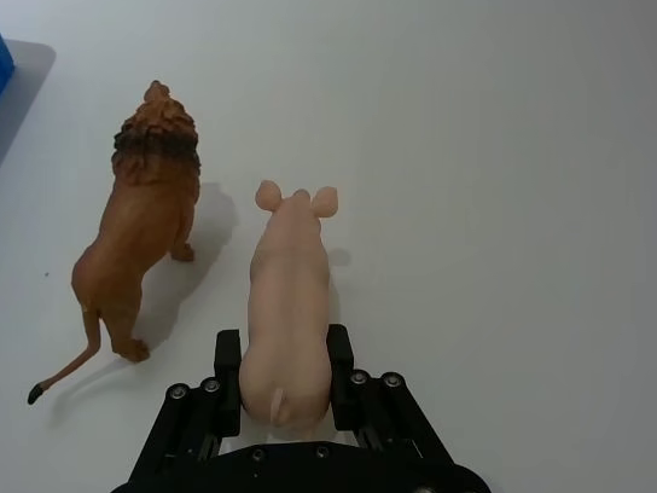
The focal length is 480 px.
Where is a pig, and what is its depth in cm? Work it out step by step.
Position in the image: (289, 276)
Edge pixels: (249, 301), (329, 308)
Apparent size = sqrt((329 - 249)^2 + (308 - 301)^2) = 80 px
Real size ≈ 2.8 cm
Distance from the camera = focal length * real size / apparent size = 480 * 2.8 / 80 = 16.8 cm
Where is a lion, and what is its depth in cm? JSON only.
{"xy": [144, 220], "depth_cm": 17.1}
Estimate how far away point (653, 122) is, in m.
0.263
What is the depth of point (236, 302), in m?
0.207
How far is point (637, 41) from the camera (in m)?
0.292
